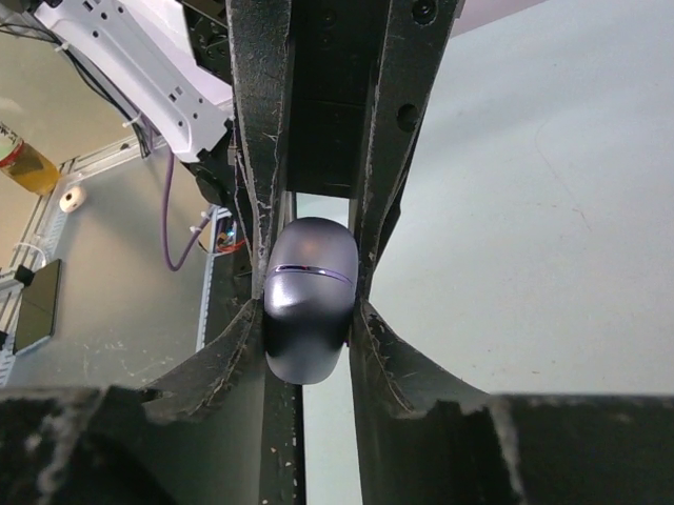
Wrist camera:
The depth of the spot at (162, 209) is 0.70 m.
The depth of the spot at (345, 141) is 0.19 m.
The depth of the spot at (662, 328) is 0.38 m.
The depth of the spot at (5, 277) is 0.73 m.
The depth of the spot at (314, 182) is 0.21 m.
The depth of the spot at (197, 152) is 0.48 m.
